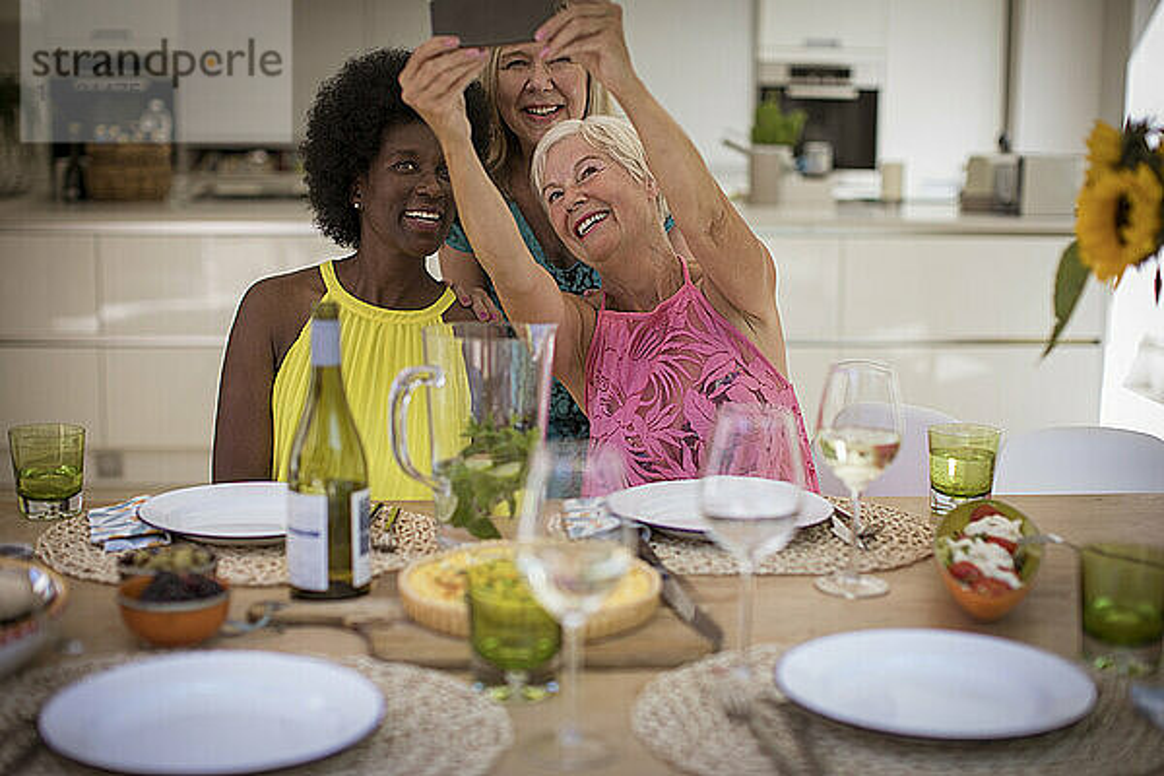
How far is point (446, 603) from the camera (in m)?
1.007
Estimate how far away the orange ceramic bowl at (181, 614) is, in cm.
93.0
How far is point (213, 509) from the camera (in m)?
1.289
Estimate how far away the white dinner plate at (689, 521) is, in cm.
130.8
